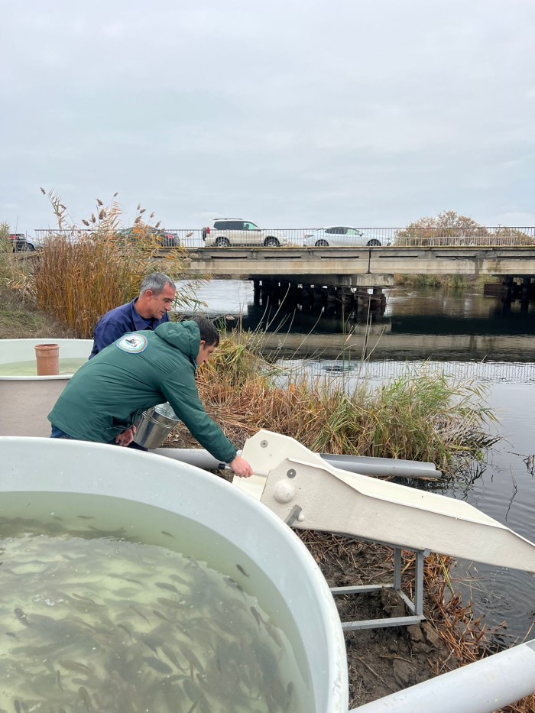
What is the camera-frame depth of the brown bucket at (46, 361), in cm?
446.5
